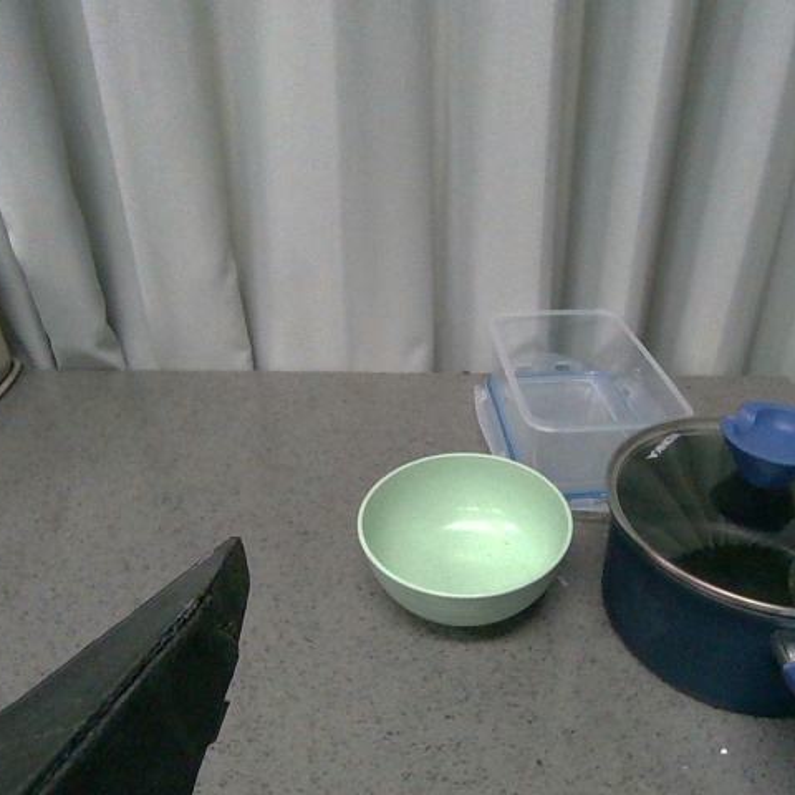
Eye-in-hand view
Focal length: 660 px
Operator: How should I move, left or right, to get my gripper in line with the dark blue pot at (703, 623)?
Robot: Right.
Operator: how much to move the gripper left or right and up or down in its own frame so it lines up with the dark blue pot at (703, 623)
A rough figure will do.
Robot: Right 12 cm; down 20 cm.
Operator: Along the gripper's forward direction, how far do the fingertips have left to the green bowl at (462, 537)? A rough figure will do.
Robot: About 29 cm.
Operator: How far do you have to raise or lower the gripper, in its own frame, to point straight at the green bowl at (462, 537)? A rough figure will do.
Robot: Down 25 cm.
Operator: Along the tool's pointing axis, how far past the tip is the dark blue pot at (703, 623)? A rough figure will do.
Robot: About 16 cm.
